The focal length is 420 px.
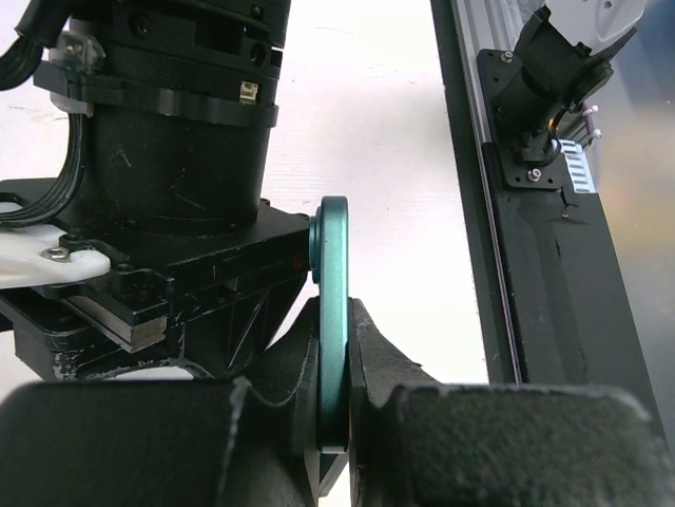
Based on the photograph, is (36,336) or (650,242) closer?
(36,336)

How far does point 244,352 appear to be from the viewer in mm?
180

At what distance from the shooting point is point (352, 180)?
43.2 centimetres

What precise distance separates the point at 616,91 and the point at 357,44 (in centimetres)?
34.8

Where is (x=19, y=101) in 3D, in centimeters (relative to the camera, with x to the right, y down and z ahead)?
(-31.6, -15.6, 40.4)

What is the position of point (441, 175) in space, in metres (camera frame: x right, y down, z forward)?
(0.111, -0.092, 0.452)

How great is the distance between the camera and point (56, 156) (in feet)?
1.278

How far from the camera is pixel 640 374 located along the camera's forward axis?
401 millimetres

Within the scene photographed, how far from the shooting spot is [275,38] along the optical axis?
0.114 metres

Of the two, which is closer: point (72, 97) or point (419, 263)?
point (72, 97)

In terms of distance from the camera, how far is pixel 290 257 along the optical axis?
14.9 centimetres

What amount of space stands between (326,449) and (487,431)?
0.074 m

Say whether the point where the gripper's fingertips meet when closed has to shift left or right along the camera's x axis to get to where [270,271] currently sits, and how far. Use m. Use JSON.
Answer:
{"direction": "left", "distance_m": 0.022}

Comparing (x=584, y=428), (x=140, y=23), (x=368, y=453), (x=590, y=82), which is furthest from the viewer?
(x=590, y=82)

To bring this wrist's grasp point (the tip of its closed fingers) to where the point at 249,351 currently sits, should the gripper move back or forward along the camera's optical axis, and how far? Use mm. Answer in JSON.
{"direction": "forward", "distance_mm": 35}

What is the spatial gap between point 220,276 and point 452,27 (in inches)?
21.93

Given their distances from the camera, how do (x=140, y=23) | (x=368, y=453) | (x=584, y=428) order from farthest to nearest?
(x=140, y=23), (x=368, y=453), (x=584, y=428)

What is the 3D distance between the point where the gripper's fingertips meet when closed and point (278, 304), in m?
0.042

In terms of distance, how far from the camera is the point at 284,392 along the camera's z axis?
0.070 m

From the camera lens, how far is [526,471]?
0.030 meters

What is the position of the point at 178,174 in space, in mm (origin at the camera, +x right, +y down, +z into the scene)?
(-42, -22, 108)

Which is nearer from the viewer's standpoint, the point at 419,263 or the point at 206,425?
the point at 206,425

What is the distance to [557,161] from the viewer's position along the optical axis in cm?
47.5

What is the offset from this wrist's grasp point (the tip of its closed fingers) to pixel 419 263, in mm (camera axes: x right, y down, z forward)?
(80, -14, 262)

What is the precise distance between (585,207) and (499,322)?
0.586ft
